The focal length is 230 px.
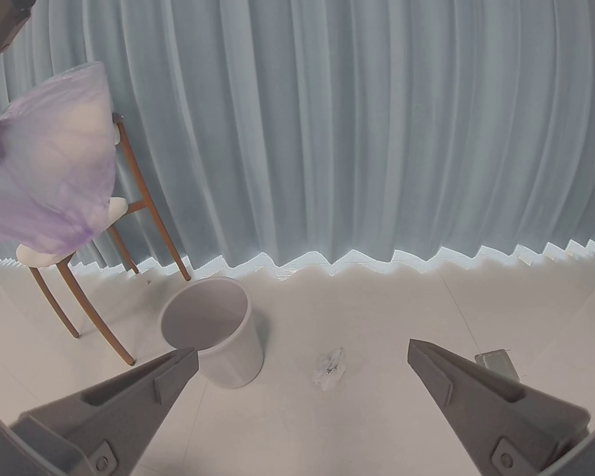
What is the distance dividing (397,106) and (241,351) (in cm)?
77.2

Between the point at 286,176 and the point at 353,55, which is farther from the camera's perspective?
the point at 286,176

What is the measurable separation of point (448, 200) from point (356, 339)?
1.893 feet

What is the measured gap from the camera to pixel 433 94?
1.781ft

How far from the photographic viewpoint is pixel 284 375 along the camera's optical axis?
1.861 feet

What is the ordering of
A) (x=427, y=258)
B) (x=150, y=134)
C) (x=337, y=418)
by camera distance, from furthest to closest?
(x=427, y=258) > (x=150, y=134) > (x=337, y=418)

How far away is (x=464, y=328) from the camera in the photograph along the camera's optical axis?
59.4 cm

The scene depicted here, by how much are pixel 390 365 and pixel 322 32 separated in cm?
93.3

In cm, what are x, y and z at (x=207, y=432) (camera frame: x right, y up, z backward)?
(-21.7, -46.3, -42.3)

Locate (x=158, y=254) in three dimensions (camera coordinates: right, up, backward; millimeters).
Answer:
(-631, -75, -949)

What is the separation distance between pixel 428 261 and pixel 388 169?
0.451 metres

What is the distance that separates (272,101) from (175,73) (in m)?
0.320

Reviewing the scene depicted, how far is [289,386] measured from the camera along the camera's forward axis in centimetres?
53.8

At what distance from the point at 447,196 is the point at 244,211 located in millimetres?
743

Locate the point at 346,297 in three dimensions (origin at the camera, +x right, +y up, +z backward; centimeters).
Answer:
(17.4, -21.0, -78.1)

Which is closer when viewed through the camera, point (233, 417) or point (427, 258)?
point (233, 417)

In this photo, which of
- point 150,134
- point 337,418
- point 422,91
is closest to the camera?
point 337,418

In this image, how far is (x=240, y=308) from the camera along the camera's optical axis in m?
0.590

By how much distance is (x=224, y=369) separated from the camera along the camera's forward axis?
47.7cm

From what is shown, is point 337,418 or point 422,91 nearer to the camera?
point 337,418

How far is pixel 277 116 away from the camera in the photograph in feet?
2.139

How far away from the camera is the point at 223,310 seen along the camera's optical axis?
24.45 inches

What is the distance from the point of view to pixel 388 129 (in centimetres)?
61.9
